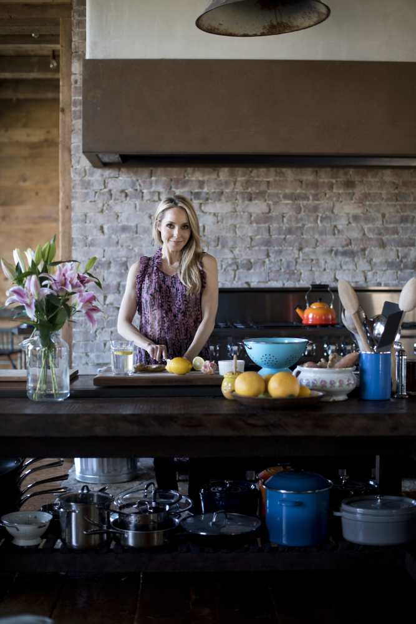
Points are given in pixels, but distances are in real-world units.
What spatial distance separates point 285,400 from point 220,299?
2663mm

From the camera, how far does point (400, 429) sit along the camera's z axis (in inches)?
57.2

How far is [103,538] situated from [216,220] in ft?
9.19

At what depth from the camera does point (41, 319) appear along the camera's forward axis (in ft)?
5.43

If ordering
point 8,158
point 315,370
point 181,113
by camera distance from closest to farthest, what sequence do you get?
point 315,370 → point 181,113 → point 8,158

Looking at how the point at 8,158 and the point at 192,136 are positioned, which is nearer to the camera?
the point at 192,136

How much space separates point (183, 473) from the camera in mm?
3213

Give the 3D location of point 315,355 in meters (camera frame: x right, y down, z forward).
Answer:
(0.69, 0.28, 3.61)

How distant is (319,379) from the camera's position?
1.66 m

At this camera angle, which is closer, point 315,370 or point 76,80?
point 315,370

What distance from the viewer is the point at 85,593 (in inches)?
69.2

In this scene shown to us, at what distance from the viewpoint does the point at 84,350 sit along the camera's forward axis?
13.5ft

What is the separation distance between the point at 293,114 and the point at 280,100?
121mm

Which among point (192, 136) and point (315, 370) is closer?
point (315, 370)

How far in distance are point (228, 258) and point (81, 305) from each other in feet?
8.40

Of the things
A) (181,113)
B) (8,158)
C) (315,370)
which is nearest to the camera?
(315,370)

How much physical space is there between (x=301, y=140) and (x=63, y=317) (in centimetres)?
250

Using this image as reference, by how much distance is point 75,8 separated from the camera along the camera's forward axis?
4137 mm

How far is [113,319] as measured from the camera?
4.12 meters

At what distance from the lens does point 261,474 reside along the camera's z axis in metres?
1.90

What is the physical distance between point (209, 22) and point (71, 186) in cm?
236

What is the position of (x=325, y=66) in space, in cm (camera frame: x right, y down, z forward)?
(76, -158, 364)

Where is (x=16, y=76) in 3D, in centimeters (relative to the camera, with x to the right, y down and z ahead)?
(-207, -255, 613)
